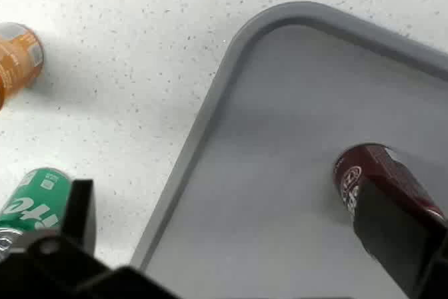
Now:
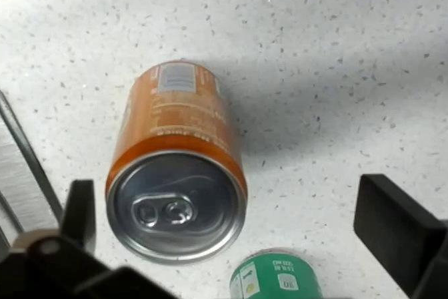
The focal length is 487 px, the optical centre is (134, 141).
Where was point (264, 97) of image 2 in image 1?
[67, 66]
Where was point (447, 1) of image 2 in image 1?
[175, 46]
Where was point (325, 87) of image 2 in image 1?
[103, 73]
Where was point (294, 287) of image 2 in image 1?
[49, 187]
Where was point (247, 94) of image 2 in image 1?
[57, 60]
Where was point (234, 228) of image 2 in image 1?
out of view
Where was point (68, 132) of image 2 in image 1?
out of view
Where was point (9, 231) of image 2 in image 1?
out of view
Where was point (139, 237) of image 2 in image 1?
out of view
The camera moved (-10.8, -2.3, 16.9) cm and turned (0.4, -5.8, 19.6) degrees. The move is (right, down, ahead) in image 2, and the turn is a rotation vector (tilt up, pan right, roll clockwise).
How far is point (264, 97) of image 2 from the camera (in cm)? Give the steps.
In image 1: (67, 66)
Lens distortion: small
Corrected for the turn = (67, 66) rotated by (-0.4, 5.8, -19.6) degrees = (95, 88)
Shift in x = 95 - 264 = -169 px
Pixels from centre = 95 - 134 = -39 px
Depth = (focal length × move right - pixels from centre × move ahead) / shift = (487 × (-10.8) - (-39) × 16.9) / (-169) = (-5259.6 - (-659.1)) / (-169) = -4600.5 / (-169) = 27.2 cm
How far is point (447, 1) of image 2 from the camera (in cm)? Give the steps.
In image 1: (175, 46)
Lens distortion: small
Corrected for the turn = (175, 46) rotated by (-0.4, 5.8, -19.6) degrees = (190, 32)
Shift in x = 190 - 447 = -257 px
Pixels from centre = 190 - 134 = 56 px
Depth = (focal length × move right - pixels from centre × move ahead) / shift = (487 × (-10.8) - 56 × 16.9) / (-257) = (-5259.6 - 946.4) / (-257) = -6206 / (-257) = 24.1 cm
